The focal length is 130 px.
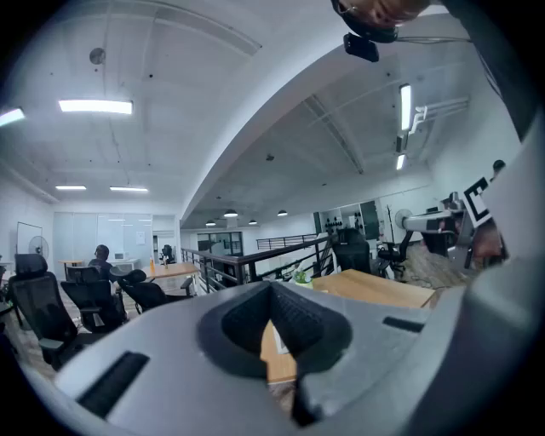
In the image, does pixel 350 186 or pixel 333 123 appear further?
pixel 350 186

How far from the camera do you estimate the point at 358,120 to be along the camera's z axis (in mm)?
2209

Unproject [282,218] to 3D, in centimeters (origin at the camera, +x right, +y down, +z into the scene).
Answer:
(50.8, 1.3, 654.0)

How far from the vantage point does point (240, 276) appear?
44.37 inches

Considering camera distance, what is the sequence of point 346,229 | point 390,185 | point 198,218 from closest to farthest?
point 346,229 < point 390,185 < point 198,218

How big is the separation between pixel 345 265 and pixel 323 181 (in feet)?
16.928

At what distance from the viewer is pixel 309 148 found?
341.4 cm

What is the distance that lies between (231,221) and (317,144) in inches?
195.28

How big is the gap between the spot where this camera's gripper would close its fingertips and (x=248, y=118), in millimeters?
1241

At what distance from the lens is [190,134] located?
2.332 meters

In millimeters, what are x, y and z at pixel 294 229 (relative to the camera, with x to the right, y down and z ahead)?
(1067, 555, 6194)

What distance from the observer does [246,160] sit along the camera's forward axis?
11.992 feet

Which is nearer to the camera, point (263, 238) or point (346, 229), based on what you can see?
point (346, 229)

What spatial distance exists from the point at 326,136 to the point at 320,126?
45.8 centimetres

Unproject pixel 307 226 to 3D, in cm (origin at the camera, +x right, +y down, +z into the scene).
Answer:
(165.7, 37.1, 586.5)

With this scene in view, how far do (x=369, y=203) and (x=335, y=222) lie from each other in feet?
5.619

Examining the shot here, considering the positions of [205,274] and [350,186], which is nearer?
[205,274]

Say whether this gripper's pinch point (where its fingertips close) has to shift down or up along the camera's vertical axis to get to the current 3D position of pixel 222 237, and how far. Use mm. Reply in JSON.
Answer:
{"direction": "down", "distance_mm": 899}

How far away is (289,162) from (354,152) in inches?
84.88

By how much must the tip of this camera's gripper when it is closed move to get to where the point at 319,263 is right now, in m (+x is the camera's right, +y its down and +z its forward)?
(0.863, 0.783, 2.100)

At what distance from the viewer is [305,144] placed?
3.224 meters

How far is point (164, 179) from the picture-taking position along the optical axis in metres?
3.695

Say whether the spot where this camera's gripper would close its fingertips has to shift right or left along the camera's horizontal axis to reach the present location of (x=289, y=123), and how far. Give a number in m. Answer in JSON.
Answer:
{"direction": "right", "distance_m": 0.363}

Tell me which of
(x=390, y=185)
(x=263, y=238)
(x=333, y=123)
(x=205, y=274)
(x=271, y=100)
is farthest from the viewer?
(x=263, y=238)

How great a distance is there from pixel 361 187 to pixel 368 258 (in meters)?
5.006

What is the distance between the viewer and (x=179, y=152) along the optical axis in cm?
274.0

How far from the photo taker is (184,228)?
5267 mm
